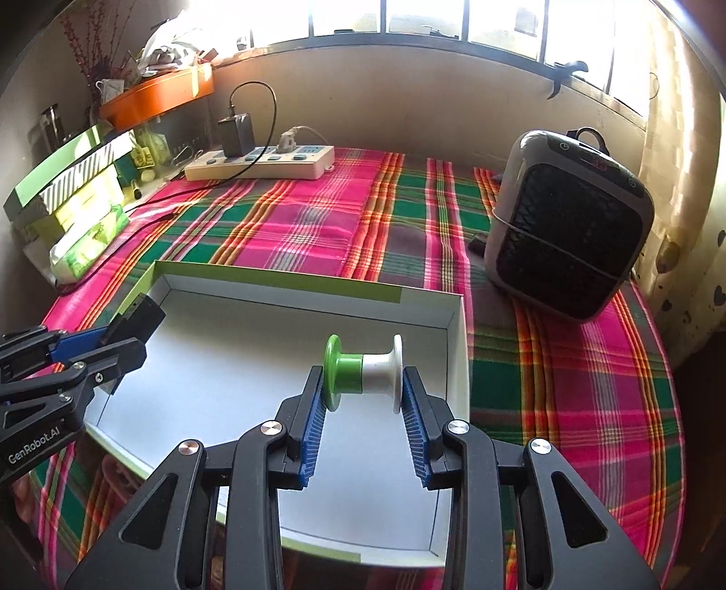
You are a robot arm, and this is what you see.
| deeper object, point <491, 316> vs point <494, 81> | point <494, 81> |
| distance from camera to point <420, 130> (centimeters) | 42 |
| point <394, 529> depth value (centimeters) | 11 |
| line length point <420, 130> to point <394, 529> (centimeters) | 53 |
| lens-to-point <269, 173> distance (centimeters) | 34 |
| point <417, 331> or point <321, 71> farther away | point <321, 71> |
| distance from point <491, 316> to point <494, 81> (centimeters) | 41 |
